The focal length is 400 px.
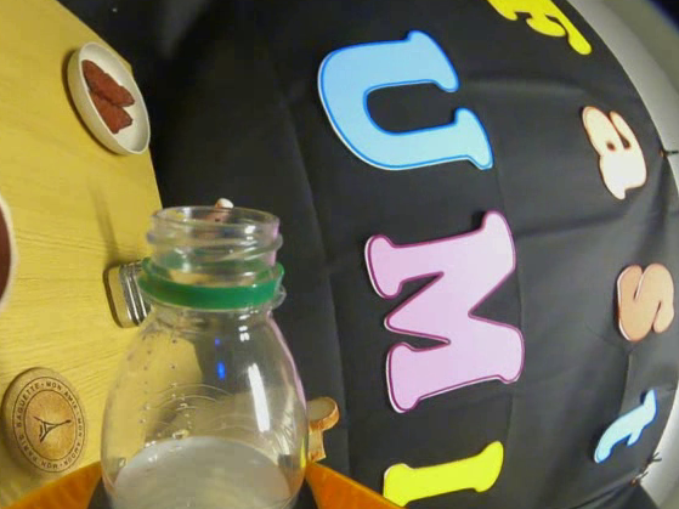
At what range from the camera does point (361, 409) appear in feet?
2.18

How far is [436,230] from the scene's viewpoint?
67.5 cm

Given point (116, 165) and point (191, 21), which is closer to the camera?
point (116, 165)

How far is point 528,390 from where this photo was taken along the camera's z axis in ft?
2.37

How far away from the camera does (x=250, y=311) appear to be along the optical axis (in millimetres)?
86

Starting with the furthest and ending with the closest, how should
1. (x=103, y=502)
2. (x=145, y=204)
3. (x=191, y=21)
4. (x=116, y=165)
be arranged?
1. (x=191, y=21)
2. (x=145, y=204)
3. (x=116, y=165)
4. (x=103, y=502)

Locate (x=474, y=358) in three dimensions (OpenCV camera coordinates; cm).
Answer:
(26.2, 20.5, 69.2)

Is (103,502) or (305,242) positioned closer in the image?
(103,502)

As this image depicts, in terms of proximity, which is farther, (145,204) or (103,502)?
(145,204)

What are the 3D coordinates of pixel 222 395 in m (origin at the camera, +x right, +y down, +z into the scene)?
(-0.025, 0.036, 0.080)

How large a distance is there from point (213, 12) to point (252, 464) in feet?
2.79

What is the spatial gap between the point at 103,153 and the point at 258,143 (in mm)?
259

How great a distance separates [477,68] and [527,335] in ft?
1.95

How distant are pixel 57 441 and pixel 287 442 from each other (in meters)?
0.22

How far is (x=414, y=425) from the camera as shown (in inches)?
26.85

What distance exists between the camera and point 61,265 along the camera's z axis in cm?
29.6

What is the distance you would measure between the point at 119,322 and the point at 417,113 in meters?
0.61

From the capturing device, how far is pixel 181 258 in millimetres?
78

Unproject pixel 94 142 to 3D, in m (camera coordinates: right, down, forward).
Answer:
(-0.309, -0.184, 0.438)

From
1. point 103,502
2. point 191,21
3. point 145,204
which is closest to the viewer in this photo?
point 103,502

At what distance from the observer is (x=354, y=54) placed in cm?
65.9

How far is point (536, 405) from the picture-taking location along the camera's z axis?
729 millimetres

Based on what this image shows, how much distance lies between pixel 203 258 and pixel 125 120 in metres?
0.56
